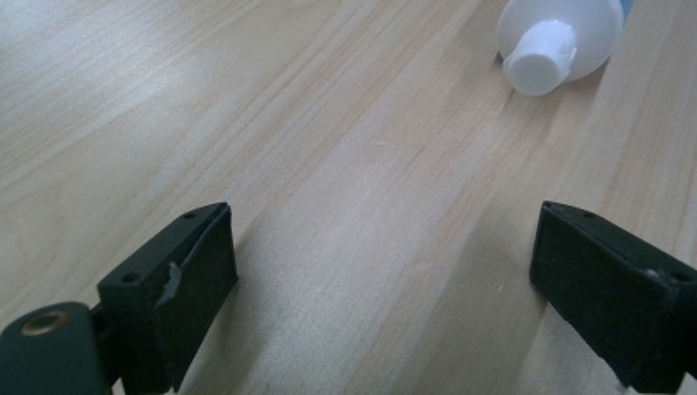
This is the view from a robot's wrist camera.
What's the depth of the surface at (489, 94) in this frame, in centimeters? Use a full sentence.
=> The surface at (489, 94) is at a depth of 13.9 centimeters.
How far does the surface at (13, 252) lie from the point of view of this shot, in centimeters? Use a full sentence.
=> The surface at (13, 252) lies at roughly 10.8 centimeters from the camera.
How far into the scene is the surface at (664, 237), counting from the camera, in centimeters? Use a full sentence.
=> The estimated depth of the surface at (664, 237) from the camera is 11.4 centimeters.
